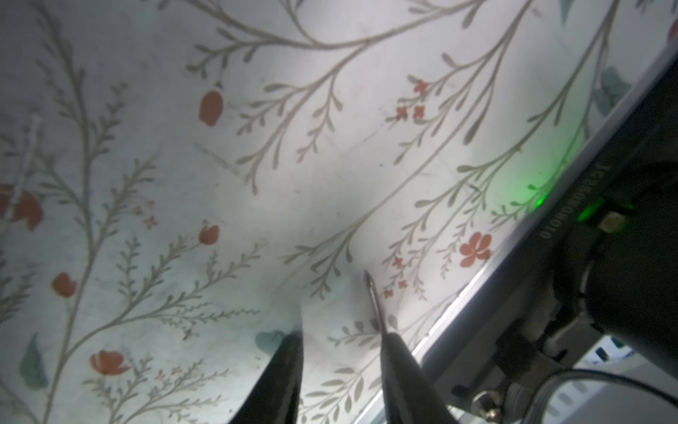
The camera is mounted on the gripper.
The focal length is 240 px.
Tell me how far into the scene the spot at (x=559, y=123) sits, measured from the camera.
Close to 3.3 in.
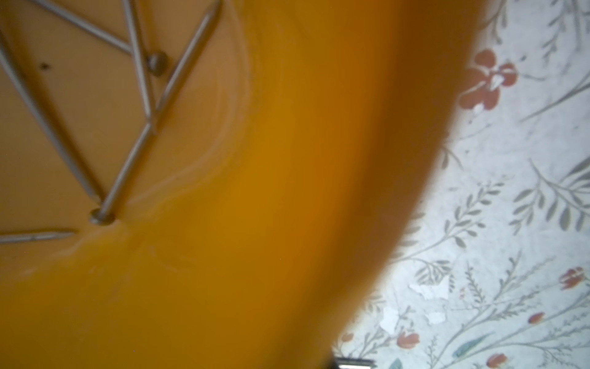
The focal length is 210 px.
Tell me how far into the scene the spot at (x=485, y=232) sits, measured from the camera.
Close to 3.4 in.
